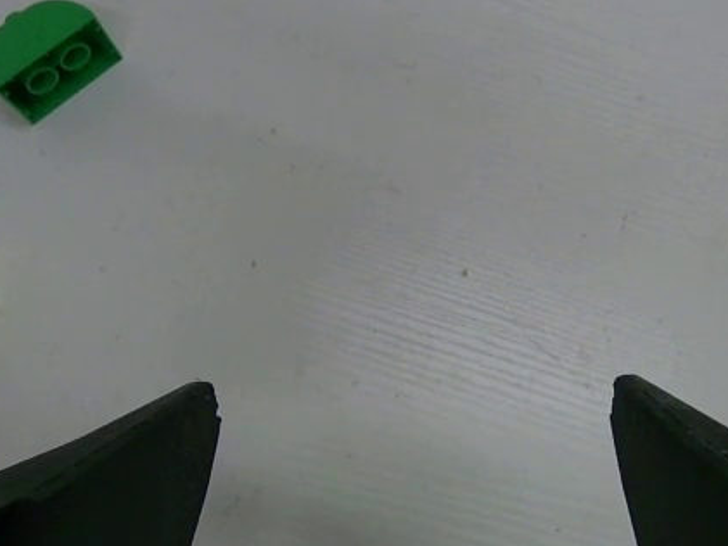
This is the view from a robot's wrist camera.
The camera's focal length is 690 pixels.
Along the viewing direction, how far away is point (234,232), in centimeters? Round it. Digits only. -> 29
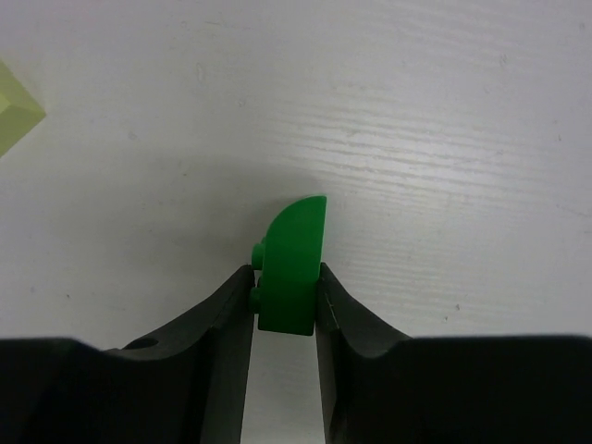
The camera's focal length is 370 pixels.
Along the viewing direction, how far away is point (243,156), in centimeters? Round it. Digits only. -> 15
